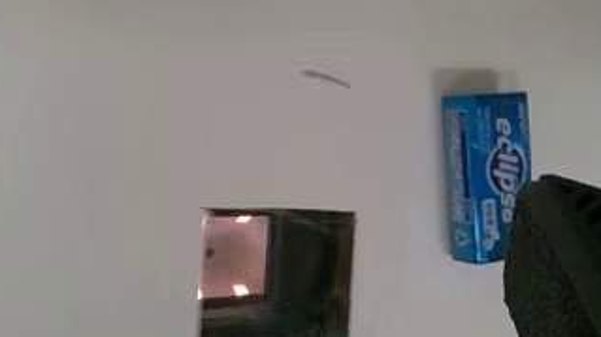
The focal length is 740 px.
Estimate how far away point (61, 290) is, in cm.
25.9
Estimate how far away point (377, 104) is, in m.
0.325
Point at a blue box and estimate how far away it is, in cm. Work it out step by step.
Position in the image: (488, 162)
Opposite edges: (484, 94), (493, 260)
Size in the image = sqrt((493 - 484)**2 + (260 - 94)**2) = 166 px
Actual size ~ 7.3 cm
Depth = focal length * actual size / size in the image = 740 * 7.3 / 166 = 32.5 cm
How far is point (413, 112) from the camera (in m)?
0.334
